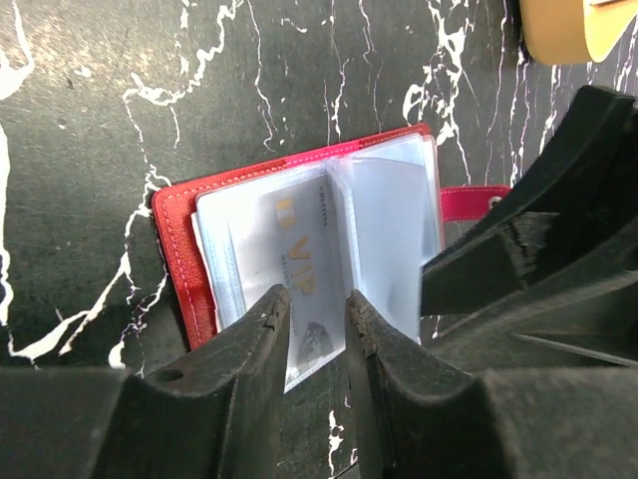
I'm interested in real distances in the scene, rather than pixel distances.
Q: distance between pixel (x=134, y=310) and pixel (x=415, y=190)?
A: 11.6 centimetres.
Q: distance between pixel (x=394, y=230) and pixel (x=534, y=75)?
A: 23.4 centimetres.
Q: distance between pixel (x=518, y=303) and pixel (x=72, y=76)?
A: 15.7 centimetres.
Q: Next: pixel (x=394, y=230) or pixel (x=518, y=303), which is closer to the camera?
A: Pixel (x=518, y=303).
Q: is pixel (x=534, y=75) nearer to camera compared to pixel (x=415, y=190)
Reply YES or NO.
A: NO.
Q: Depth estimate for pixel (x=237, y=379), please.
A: 7.1 centimetres.
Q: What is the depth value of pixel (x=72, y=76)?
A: 12.5 centimetres.
